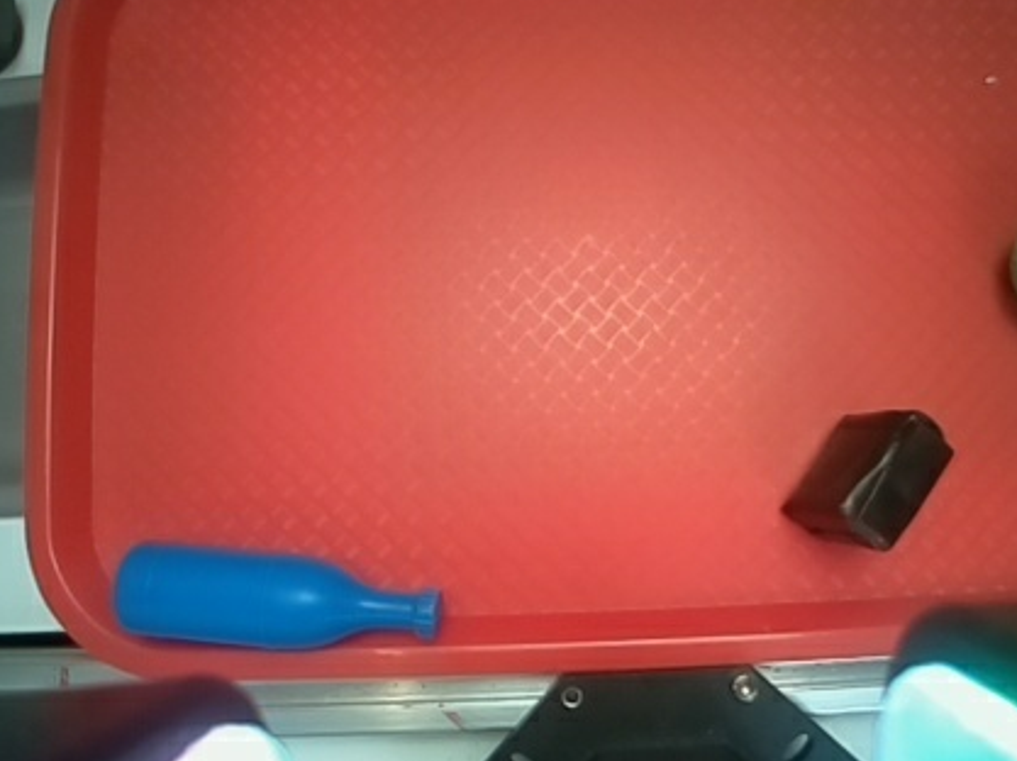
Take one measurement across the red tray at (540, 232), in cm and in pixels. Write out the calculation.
Physical size ≈ 36.5 cm
Opposite edges: (31, 286), (1006, 260)
Apparent size = √((1006 − 31)² + (286 − 260)²) = 975 px
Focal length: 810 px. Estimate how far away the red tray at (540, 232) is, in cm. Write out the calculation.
Distance from the camera = focal length × physical size ÷ apparent size = 810 × 36.5 ÷ 975 = 30.3 cm
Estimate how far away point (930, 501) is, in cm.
29.4
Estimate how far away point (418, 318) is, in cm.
29.8
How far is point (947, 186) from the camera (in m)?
0.306
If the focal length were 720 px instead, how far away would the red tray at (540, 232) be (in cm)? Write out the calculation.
Distance from the camera = focal length × physical size ÷ apparent size = 720 × 36.5 ÷ 975 = 27.0 cm
